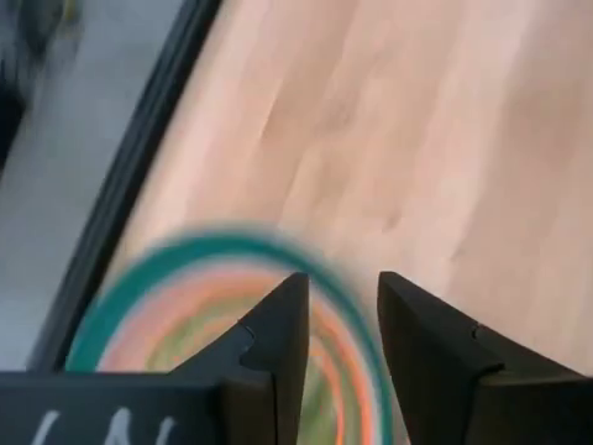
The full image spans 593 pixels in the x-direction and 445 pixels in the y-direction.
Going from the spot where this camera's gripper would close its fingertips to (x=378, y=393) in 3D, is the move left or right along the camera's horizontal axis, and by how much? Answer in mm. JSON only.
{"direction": "right", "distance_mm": 32}

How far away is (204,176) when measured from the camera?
0.373 m

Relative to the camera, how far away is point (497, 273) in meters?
0.253

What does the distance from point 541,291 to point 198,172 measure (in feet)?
0.957

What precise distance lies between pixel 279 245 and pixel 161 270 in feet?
0.345

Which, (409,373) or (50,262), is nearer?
(409,373)

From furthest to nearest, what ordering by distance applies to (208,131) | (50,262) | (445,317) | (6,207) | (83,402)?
(6,207) > (50,262) > (208,131) > (445,317) > (83,402)

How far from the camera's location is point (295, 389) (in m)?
0.081

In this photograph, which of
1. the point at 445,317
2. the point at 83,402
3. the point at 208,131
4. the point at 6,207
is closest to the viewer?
the point at 83,402

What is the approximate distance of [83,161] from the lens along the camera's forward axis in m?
1.772

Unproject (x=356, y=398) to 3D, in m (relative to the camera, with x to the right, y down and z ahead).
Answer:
(0.033, 0.097, 0.219)

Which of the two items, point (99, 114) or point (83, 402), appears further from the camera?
point (99, 114)

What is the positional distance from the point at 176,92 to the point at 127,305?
8.61 inches

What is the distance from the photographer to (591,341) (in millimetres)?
224

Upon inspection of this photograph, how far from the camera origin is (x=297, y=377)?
82 mm

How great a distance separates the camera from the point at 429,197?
11.18 inches

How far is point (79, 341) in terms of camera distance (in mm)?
315

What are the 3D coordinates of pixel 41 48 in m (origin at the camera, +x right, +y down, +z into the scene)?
(-1.360, -0.926, 2.155)

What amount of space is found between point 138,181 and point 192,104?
3.65 inches

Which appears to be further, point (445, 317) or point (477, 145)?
point (477, 145)

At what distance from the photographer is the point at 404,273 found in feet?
0.909

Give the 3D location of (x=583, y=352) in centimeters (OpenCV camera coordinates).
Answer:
(16.6, 7.5, 22.4)

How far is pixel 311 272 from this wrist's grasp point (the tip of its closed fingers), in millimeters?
148

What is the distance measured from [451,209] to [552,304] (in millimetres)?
85

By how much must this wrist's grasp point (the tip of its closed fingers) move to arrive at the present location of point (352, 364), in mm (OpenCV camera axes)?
(19, 60, 115)

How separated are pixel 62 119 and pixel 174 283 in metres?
2.007

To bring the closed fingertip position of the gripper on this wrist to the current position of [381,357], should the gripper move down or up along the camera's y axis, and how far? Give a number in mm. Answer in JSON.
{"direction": "down", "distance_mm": 57}
